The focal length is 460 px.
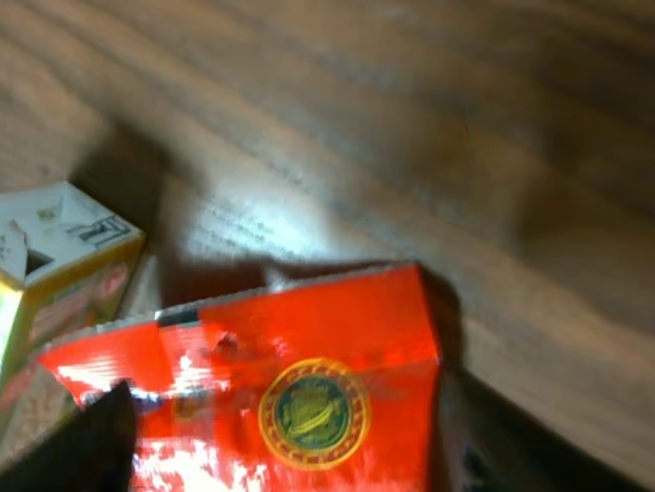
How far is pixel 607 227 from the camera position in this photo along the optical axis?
0.121 m

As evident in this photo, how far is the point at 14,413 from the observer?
0.133m

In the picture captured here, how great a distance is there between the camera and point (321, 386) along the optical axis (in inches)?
4.70

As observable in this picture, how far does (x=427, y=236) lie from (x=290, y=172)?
0.142 feet

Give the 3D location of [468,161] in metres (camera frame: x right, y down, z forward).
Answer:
(0.036, -0.022, 0.124)

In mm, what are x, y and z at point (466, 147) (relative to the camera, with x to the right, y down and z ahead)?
(36, -26, 123)

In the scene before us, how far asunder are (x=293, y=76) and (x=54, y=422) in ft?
0.512

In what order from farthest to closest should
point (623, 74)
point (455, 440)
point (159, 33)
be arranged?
point (159, 33) → point (623, 74) → point (455, 440)

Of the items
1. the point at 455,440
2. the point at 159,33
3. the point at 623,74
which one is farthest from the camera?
the point at 159,33

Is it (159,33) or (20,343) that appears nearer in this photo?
(20,343)

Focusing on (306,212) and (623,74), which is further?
(306,212)

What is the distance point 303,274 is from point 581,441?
0.304 feet

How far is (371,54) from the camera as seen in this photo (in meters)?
0.122

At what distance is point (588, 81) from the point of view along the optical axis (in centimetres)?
11.3

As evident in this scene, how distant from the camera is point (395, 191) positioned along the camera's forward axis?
0.131m

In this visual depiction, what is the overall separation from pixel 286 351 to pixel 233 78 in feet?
0.262

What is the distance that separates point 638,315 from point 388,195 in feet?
0.231

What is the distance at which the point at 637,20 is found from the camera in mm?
108

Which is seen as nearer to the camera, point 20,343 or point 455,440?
point 455,440

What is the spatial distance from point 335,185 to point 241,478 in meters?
0.084

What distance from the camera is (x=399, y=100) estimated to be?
124 mm

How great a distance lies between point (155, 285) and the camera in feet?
0.522

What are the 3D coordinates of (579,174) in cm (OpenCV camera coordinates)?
(6.2, -1.8, 11.9)
